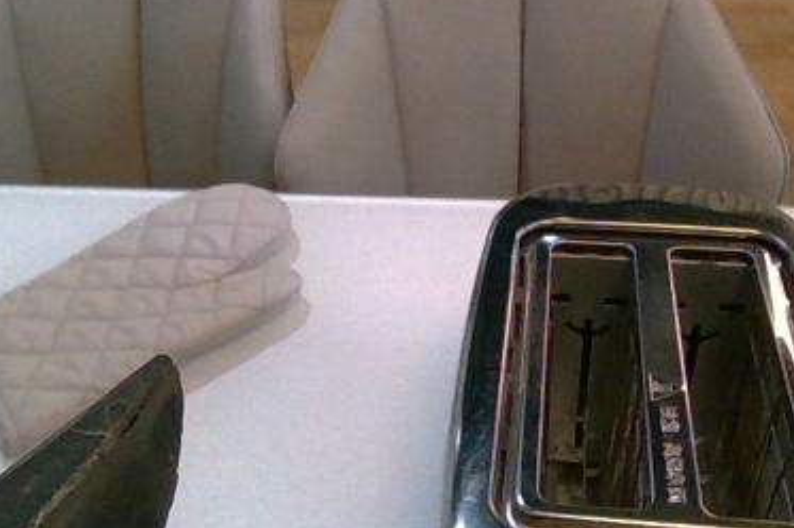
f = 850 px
<question>Along the approach vector, what's the offset from the TCP to the toaster at x=669, y=526, in cm?</question>
<answer>In the gripper's forward direction, the gap from the tips to the toaster at x=669, y=526 measures 10.1 centimeters.</answer>
<question>What side-to-side motion aligns the claw with the toaster at x=669, y=526, in cm?</question>
<answer>Centering the tool tip on the toaster at x=669, y=526 calls for a sideways translation of 5.7 centimeters right.</answer>
